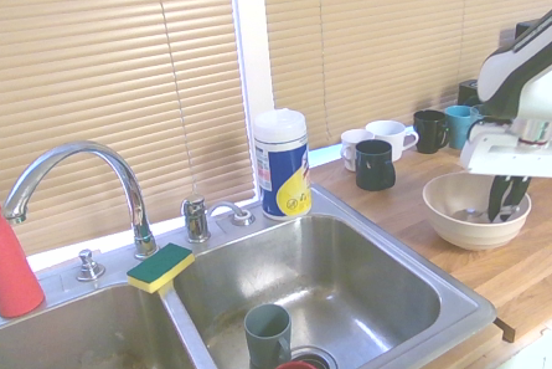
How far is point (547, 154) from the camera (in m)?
0.810
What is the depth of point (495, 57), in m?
0.665
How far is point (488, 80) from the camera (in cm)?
66.5
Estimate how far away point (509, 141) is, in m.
0.790
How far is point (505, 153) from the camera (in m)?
0.800
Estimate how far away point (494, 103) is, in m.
0.662
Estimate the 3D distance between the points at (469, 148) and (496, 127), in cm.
5.5
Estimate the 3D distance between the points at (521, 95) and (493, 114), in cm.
5.3
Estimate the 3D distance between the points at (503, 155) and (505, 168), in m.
0.024
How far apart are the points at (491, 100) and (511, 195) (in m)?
0.263
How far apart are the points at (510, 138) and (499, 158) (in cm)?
3.7
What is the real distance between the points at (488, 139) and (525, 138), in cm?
5.9
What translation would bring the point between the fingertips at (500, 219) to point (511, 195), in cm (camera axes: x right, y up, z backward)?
0.9, 4.5, 2.6
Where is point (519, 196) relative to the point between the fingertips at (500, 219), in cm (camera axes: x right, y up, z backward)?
2.0, 4.3, 3.1
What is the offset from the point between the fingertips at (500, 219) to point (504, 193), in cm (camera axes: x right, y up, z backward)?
-0.8, 5.0, 3.7
